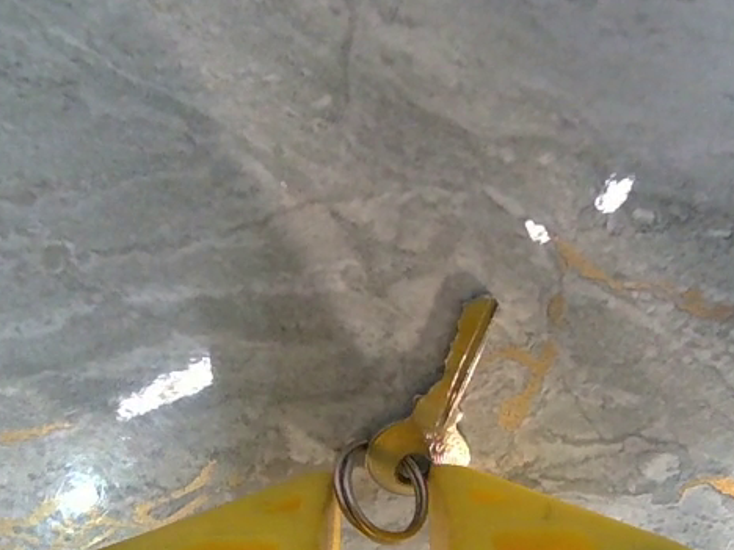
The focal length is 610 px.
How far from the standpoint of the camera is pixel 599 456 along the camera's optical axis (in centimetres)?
9.4

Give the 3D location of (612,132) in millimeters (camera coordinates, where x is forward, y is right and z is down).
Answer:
(75, 30, -18)

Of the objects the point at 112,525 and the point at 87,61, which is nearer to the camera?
the point at 87,61

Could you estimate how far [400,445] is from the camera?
0.301ft

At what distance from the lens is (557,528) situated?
7.1cm

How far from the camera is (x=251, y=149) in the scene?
7.6 centimetres

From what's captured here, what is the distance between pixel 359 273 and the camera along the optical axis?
83 mm

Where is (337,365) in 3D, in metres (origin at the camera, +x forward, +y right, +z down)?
(0.088, -0.004, 0.013)

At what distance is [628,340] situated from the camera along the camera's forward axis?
3.39 inches

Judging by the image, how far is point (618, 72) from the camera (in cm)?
7.2

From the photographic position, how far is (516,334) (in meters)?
0.086

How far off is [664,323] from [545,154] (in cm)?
3.1

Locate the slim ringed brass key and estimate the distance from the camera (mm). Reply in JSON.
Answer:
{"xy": [454, 369], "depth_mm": 88}

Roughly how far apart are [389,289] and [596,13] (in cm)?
4.2

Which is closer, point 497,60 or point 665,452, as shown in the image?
point 497,60

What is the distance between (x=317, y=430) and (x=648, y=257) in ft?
0.174
